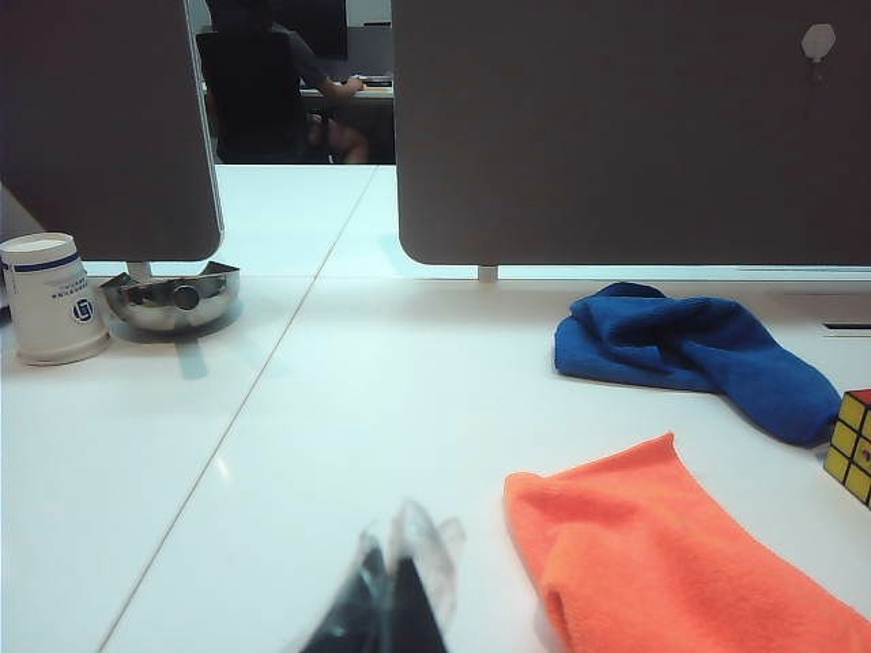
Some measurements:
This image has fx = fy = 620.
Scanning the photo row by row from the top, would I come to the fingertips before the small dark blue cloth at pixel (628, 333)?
No.
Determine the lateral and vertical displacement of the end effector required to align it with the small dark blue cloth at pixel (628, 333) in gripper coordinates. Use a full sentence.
Move 6.1 in to the right and 6.7 in down.
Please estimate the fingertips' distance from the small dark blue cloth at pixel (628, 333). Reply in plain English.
Distance from the fingertips to the small dark blue cloth: 17.4 in.
